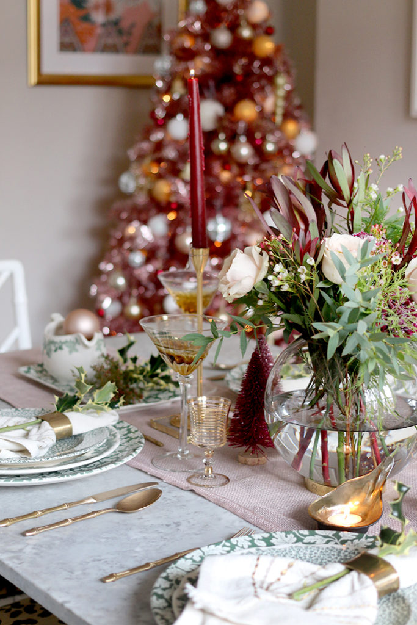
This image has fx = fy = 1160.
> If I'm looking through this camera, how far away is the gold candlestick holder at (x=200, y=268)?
56.8 inches
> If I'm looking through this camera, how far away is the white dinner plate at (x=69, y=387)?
65.3 inches
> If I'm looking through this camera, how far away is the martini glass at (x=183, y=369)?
53.7 inches
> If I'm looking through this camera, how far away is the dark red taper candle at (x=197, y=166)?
55.3 inches
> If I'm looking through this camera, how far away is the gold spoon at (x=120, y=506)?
49.3 inches
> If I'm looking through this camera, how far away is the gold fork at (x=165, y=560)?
44.9 inches
